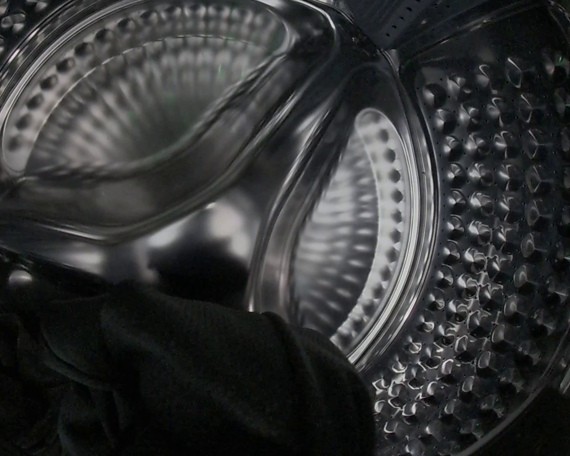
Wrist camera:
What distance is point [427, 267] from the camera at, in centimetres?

About 23.6 centimetres.

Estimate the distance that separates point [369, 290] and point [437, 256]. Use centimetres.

Just about 8.8 centimetres.

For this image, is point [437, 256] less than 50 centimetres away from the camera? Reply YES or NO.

YES

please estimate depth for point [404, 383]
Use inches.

About 8.0 inches from the camera.

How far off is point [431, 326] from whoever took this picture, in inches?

I'd say 8.4 inches.

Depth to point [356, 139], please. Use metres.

Its depth is about 0.198 metres.

